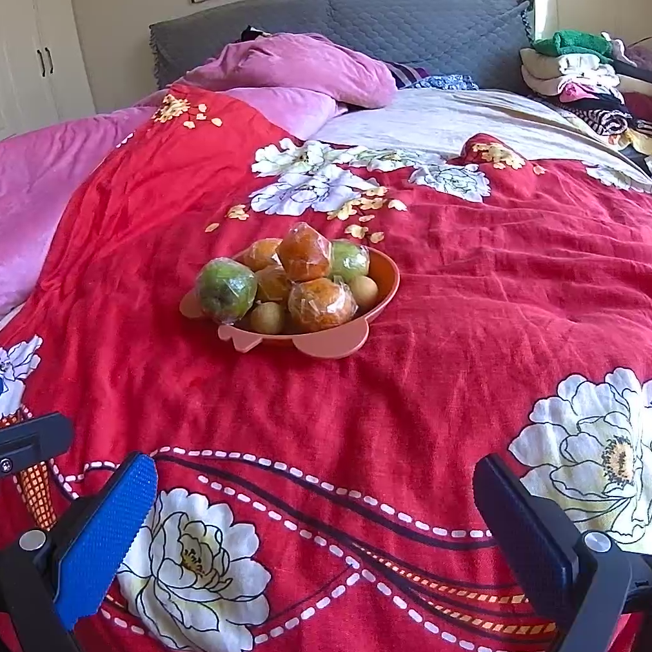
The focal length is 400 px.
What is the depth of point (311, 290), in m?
0.27
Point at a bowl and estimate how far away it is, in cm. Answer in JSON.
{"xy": [335, 343], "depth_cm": 23.9}
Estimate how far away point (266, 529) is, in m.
0.17
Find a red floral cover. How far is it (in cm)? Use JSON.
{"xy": [316, 593], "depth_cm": 14.9}
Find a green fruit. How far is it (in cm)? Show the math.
Location: (227, 287)
Opposite edges: (211, 317), (239, 262)
Apparent size = √((239 - 211)² + (317 - 262)²) = 62 px
Real size ≈ 4.3 cm
Distance = focal length × real size / apparent size = 400 × 4.3 / 62 = 27.7 cm
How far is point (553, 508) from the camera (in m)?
0.07
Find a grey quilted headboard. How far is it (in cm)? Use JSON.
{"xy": [445, 28], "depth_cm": 140.2}
